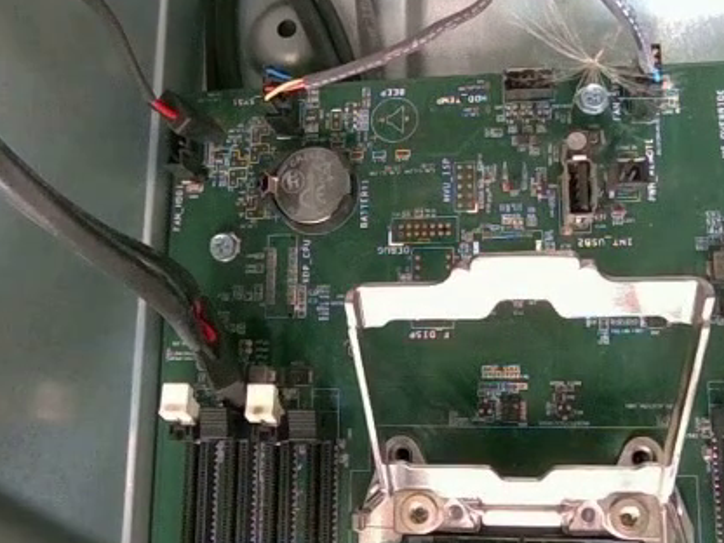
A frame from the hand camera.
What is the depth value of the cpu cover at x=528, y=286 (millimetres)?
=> 118 mm
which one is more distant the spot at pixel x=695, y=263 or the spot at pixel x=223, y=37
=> the spot at pixel x=223, y=37
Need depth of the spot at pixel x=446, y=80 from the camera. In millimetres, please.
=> 180 mm
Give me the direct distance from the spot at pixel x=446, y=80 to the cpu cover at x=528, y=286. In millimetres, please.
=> 81 mm
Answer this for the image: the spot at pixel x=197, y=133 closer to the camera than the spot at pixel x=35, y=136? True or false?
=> false
